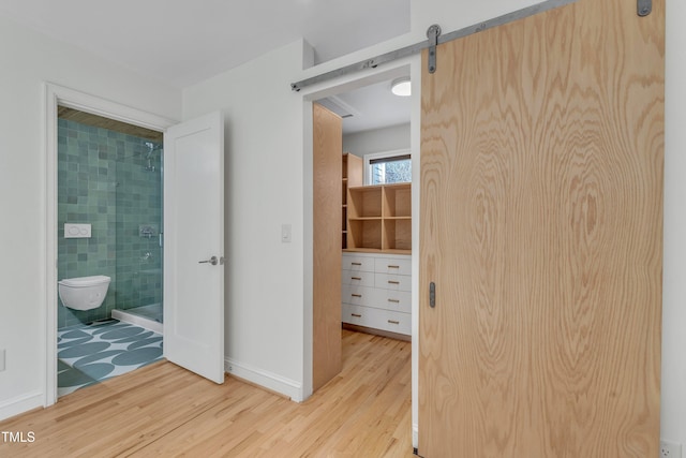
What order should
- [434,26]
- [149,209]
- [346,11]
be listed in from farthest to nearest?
1. [149,209]
2. [346,11]
3. [434,26]

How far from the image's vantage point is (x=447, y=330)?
4.79ft

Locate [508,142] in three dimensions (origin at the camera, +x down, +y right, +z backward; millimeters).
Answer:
(-373, 712, -1322)

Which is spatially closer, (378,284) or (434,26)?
(434,26)

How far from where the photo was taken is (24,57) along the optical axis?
190 centimetres

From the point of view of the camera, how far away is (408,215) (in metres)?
3.74

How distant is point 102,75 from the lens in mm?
2266

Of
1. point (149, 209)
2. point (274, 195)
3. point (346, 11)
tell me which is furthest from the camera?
point (149, 209)

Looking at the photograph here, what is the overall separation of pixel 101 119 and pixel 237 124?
80.3 inches

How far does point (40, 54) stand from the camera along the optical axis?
6.46 ft

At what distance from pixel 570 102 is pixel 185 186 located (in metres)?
2.54

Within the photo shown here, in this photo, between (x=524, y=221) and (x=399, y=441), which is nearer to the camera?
(x=524, y=221)

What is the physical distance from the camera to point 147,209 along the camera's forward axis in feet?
13.2

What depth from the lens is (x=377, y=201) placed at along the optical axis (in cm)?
392

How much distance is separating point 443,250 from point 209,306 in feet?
5.84

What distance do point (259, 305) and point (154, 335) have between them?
180 cm

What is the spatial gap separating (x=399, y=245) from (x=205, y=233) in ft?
7.46

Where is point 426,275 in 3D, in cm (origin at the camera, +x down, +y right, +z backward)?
(23, 41, -152)

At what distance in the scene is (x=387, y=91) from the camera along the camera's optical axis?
2.90 m

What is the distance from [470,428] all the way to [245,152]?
2206mm

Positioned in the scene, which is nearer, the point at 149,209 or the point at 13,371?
the point at 13,371

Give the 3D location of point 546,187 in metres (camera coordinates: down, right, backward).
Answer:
(-0.17, 0.83, -1.25)

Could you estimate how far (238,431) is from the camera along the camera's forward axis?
174cm
